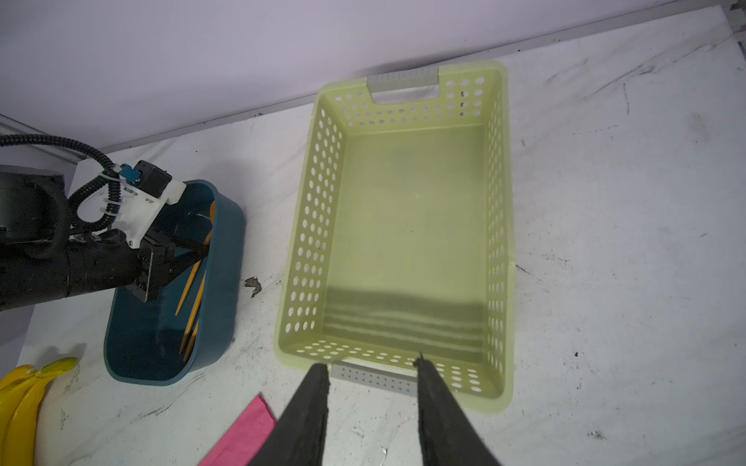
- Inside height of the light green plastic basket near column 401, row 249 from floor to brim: 8.0 cm
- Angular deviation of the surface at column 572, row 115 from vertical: 90 deg
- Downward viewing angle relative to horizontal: 69 deg
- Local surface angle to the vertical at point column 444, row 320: 89 deg
